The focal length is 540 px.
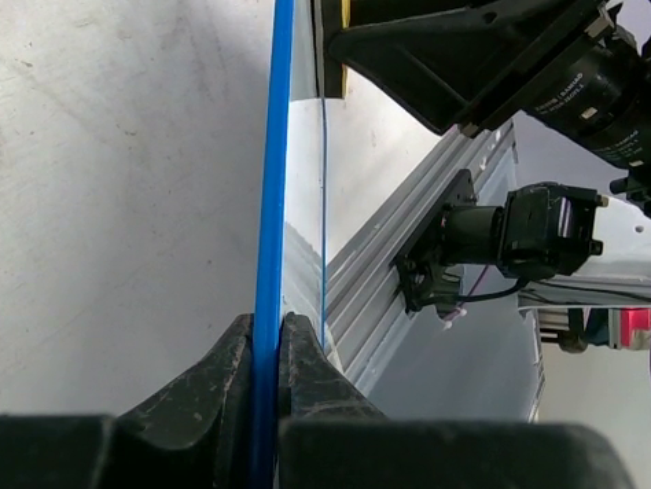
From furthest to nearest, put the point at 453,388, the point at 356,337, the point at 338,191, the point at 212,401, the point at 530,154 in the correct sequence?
the point at 530,154
the point at 453,388
the point at 356,337
the point at 338,191
the point at 212,401

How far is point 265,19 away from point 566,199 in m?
0.311

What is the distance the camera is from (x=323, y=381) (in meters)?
0.094

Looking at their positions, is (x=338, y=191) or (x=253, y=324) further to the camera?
(x=338, y=191)

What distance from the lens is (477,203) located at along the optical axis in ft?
2.312

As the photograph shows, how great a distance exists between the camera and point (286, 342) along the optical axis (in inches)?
4.56

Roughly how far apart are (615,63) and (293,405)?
288 mm

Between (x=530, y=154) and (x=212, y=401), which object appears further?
(x=530, y=154)

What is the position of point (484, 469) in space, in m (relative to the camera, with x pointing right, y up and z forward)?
(0.009, -0.013, 0.031)

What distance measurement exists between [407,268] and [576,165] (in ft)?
1.343

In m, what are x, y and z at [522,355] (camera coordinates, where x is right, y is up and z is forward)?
(0.334, -0.189, 0.932)

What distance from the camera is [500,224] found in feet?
1.772

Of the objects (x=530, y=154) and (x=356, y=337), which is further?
(x=530, y=154)

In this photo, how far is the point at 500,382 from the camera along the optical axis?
32.87 inches

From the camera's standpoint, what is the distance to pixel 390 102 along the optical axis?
0.498 metres

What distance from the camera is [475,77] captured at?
286 millimetres

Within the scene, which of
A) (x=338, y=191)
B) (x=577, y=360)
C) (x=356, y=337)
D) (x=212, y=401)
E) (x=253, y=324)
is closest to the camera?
(x=212, y=401)

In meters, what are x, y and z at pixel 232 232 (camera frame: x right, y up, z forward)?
(-0.058, 0.007, 0.332)

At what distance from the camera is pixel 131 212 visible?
269 millimetres

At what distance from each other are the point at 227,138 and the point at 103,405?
16.8 centimetres

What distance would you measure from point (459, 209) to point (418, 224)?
0.168 ft

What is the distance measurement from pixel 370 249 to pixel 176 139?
227 mm

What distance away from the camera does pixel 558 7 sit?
25.2 cm
